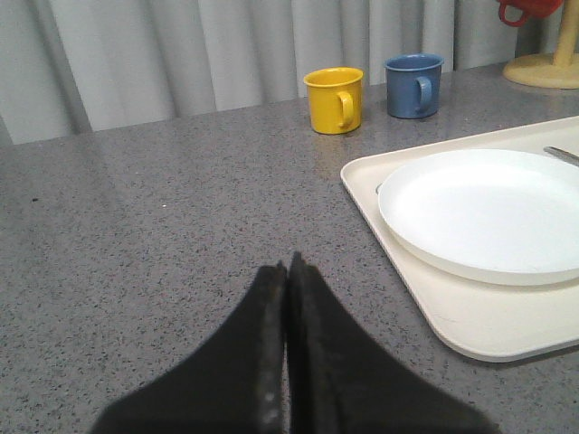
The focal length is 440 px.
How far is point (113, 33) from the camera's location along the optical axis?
0.65 m

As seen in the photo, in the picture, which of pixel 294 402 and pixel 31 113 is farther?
pixel 31 113

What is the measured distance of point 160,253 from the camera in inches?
15.51

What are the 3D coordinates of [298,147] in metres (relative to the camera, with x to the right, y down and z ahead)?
(0.010, -0.062, 0.560)

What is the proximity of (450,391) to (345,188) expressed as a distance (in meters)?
0.24

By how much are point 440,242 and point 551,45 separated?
1.979 feet

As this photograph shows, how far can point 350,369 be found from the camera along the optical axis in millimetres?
71

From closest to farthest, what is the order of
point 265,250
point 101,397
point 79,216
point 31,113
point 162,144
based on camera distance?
point 101,397
point 265,250
point 79,216
point 162,144
point 31,113

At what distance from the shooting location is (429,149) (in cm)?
48.9

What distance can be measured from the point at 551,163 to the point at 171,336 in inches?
14.14

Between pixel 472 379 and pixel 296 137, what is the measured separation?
39.6 centimetres

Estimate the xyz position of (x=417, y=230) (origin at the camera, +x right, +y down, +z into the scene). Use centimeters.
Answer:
(10.7, 2.8, 37.5)

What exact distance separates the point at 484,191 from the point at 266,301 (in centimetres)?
36.8

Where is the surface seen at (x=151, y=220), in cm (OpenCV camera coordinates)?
(-14.0, 2.3, 44.7)

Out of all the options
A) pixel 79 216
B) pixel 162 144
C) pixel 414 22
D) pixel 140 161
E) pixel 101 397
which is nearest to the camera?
pixel 101 397

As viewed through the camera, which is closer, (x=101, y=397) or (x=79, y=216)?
(x=101, y=397)

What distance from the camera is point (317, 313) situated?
3.59 inches

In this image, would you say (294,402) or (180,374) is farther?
(294,402)

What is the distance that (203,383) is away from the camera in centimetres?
6.5

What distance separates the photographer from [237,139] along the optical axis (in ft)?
2.00

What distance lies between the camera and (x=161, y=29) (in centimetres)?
67.2

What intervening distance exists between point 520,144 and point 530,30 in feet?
1.29

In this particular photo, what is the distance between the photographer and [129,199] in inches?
19.39
